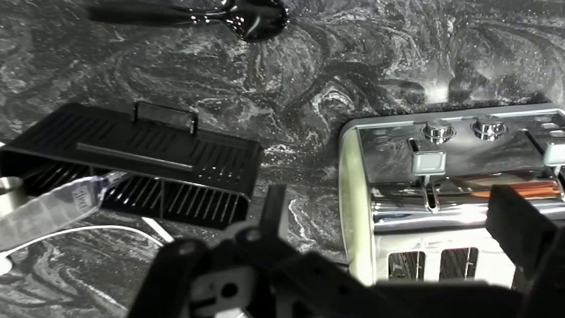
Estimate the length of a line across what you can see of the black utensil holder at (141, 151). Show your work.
Physical size ~ 25.0 cm
Edges: (18, 135), (256, 180)
Size in pixels = sqrt((256 - 18)**2 + (180 - 135)**2) = 242 px
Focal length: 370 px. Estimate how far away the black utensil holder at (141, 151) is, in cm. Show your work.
Depth = focal length * physical size / size in pixels = 370 * 25.0 / 242 = 38.2 cm
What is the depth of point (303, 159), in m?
0.501
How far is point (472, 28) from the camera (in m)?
0.417
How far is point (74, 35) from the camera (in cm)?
41.9
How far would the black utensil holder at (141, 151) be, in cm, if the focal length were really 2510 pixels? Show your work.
Depth = focal length * physical size / size in pixels = 2510 * 25.0 / 242 = 259.3 cm
